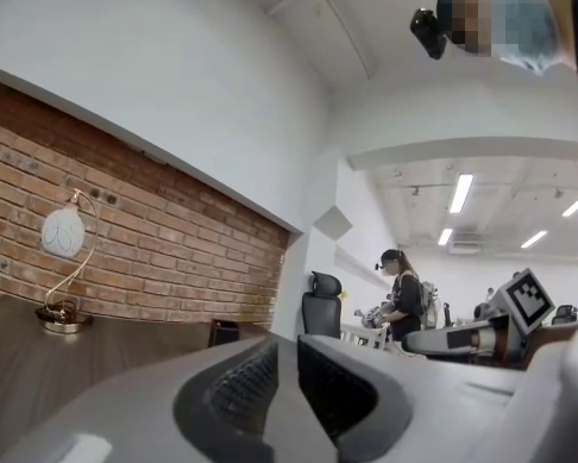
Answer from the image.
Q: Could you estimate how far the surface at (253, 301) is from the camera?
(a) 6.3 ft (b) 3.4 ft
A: (b) 3.4 ft
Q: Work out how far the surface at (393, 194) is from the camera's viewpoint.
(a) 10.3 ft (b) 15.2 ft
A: (a) 10.3 ft
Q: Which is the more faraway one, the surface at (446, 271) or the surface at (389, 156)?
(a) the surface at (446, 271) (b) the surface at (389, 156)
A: (a) the surface at (446, 271)
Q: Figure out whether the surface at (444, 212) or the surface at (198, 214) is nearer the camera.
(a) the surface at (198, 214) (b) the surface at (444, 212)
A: (a) the surface at (198, 214)
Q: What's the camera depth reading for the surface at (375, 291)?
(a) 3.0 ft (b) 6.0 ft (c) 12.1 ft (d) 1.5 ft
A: (c) 12.1 ft
